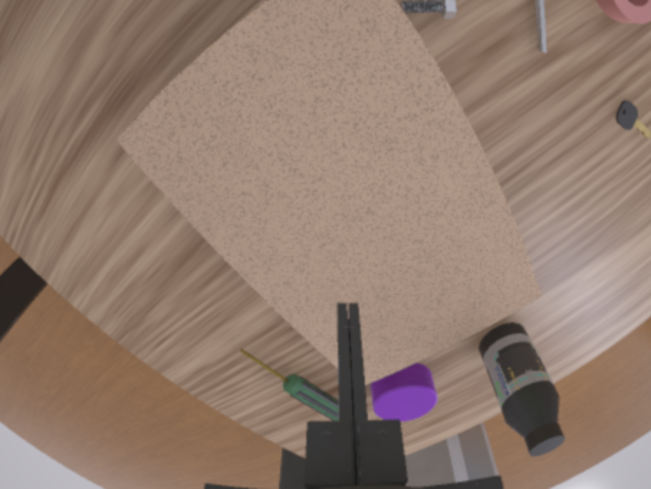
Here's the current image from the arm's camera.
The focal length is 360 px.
**Question:** From where this photo was taken, how far away is the key at <630, 118>? Use cm. Format: JSON
**Answer:** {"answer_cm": 18.7}

**Question:** How far away from the viewer does the box at <339, 174> sit? Use cm. Format: JSON
**Answer:** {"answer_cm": 19.0}

**Question:** What's the camera depth reading for the screwdriver at <305, 391>? Use cm. Format: JSON
**Answer:** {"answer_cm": 31.0}

